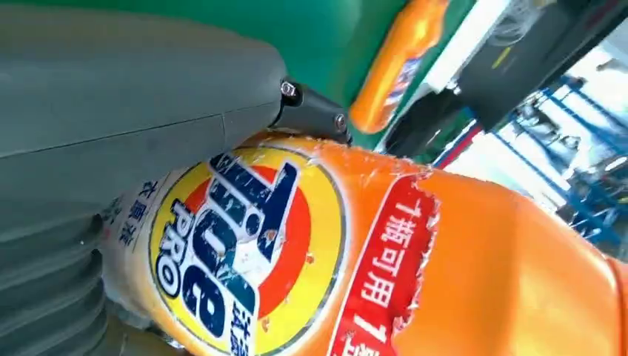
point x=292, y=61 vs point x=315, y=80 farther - point x=315, y=80
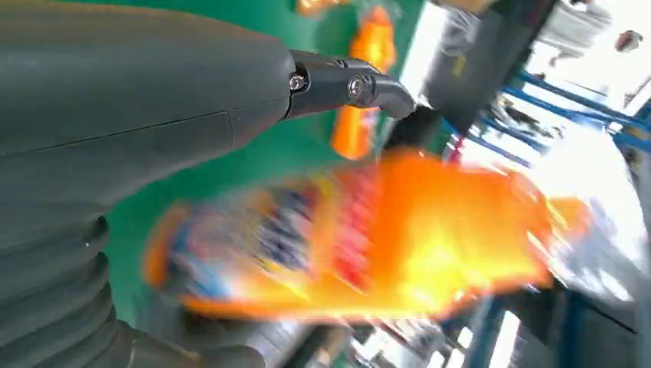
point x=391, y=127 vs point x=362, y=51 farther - point x=391, y=127
